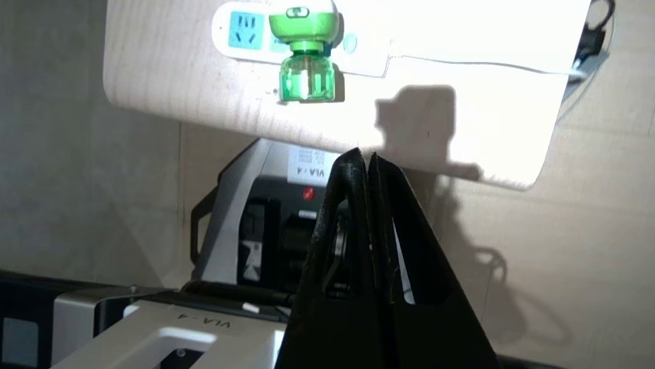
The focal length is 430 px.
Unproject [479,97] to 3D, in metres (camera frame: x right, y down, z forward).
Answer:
(0.140, -0.080, 0.397)

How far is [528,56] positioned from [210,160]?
1042mm

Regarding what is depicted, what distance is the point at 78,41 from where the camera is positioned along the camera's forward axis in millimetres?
1285

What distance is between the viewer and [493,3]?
1.252 feet

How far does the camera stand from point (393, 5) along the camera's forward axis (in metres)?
0.40

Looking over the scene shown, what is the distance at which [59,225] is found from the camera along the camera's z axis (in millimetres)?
1503

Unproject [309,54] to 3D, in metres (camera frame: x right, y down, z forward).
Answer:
(-0.017, -0.118, 0.392)

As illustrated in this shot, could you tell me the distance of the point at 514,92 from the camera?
389 millimetres

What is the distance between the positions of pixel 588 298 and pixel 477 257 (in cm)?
31.7

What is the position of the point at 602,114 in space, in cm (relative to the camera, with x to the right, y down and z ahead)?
(69.0, -17.5, 107.8)

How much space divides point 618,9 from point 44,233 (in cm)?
185.6

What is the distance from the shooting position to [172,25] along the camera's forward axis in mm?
454

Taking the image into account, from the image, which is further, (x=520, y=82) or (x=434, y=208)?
(x=434, y=208)

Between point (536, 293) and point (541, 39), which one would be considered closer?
point (541, 39)

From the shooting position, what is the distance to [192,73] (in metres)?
0.46

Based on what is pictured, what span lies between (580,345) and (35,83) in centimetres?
182.5

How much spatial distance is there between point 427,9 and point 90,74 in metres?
1.23

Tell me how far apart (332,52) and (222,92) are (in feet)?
0.41

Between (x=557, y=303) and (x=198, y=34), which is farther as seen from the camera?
(x=557, y=303)

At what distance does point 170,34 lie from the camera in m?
0.46

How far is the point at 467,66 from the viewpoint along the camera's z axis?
1.298ft
